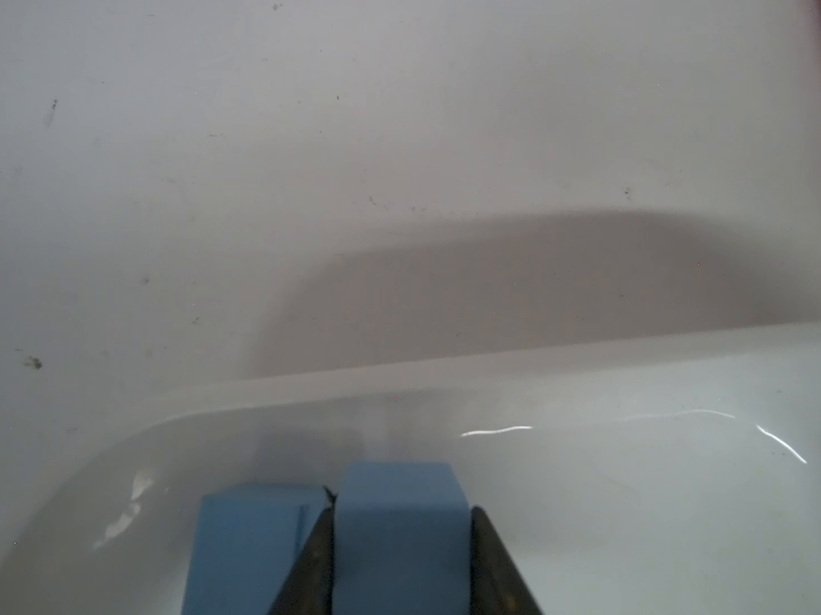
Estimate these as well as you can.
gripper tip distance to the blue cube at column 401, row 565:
14 millimetres
